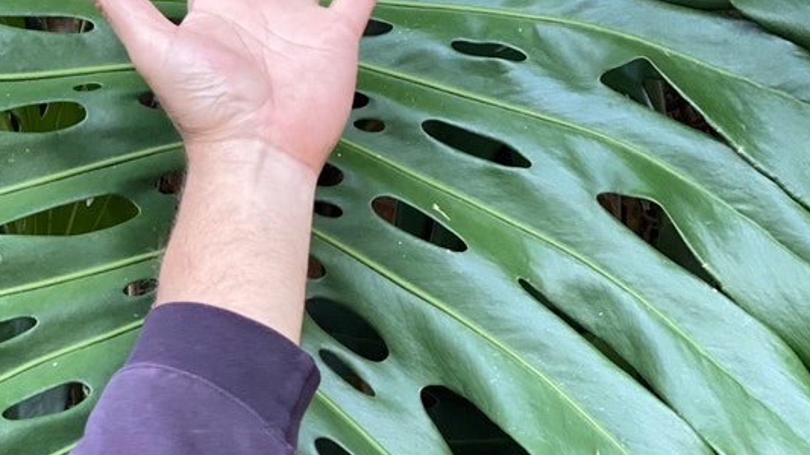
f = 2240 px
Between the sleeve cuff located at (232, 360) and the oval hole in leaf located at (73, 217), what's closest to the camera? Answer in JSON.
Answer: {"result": "sleeve cuff"}
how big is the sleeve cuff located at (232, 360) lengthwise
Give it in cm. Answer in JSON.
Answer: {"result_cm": 10}
